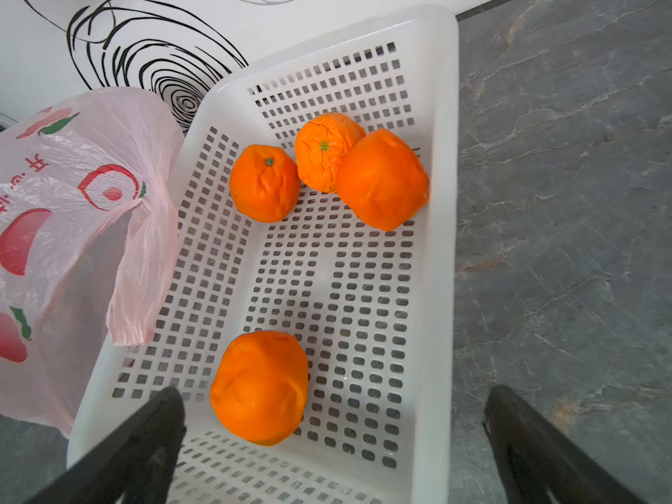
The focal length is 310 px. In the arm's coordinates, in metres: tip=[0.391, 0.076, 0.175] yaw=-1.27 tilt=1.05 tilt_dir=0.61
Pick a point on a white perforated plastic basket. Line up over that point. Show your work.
White perforated plastic basket: pixel (332, 280)
Going straight down, the gripper lands at: (446, 407)
Error right in the picture ≈ -0.092 m
Error up in the picture ≈ 0.100 m
Picture right, in the arm's axes = (cos(yaw), sin(yaw)) = (cos(-1.27), sin(-1.27)) = (0.296, -0.955)
Picture up, in the arm's axes = (-sin(yaw), cos(yaw)) = (0.955, 0.296)
Move = error right × picture right + error up × picture up = -0.092 × (0.296, -0.955) + 0.100 × (0.955, 0.296) = (0.068, 0.117) m
Goal = tip + move = (0.391, 0.076) + (0.068, 0.117) = (0.459, 0.193) m
Distance to move = √(0.068² + 0.117²) = 0.135 m
Lined up already (within 0.02 m)? 0.135 ≥ 0.02, so no
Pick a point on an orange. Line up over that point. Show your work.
Orange: pixel (260, 385)
Going straight down, the gripper lands at: (446, 407)
Error right in the picture ≈ -0.111 m
Error up in the picture ≈ 0.011 m
Picture right, in the arm's axes = (cos(yaw), sin(yaw)) = (cos(-1.27), sin(-1.27)) = (0.296, -0.955)
Picture up, in the arm's axes = (-sin(yaw), cos(yaw)) = (0.955, 0.296)
Move = error right × picture right + error up × picture up = -0.111 × (0.296, -0.955) + 0.011 × (0.955, 0.296) = (-0.022, 0.109) m
Goal = tip + move = (0.391, 0.076) + (-0.022, 0.109) = (0.369, 0.185) m
Distance to move = √((-0.022)² + 0.109²) = 0.111 m
Lined up already (within 0.02 m)? 0.111 ≥ 0.02, so no
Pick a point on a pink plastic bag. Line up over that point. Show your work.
Pink plastic bag: pixel (30, 259)
Going straight down, the gripper lands at: (446, 407)
Error right in the picture ≈ -0.327 m
Error up in the picture ≈ 0.109 m
Picture right, in the arm's axes = (cos(yaw), sin(yaw)) = (cos(-1.27), sin(-1.27)) = (0.296, -0.955)
Picture up, in the arm's axes = (-sin(yaw), cos(yaw)) = (0.955, 0.296)
Move = error right × picture right + error up × picture up = -0.327 × (0.296, -0.955) + 0.109 × (0.955, 0.296) = (0.007, 0.345) m
Goal = tip + move = (0.391, 0.076) + (0.007, 0.345) = (0.398, 0.421) m
Distance to move = √(0.007² + 0.345²) = 0.345 m
Lined up already (within 0.02 m)? 0.345 ≥ 0.02, so no
